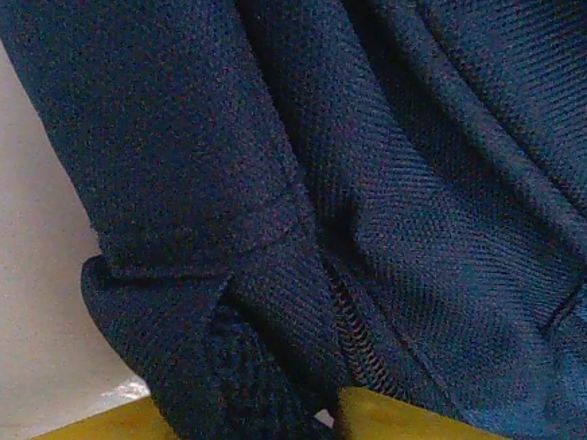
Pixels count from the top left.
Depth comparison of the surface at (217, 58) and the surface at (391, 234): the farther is the surface at (391, 234).
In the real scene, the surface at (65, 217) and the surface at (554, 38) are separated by ten centimetres, point to point.
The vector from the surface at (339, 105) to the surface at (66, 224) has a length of five centimetres.
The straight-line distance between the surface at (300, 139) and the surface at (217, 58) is two centimetres.
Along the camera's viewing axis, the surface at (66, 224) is nine centimetres out.
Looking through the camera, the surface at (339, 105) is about nine centimetres away.
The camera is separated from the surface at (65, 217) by nine centimetres.
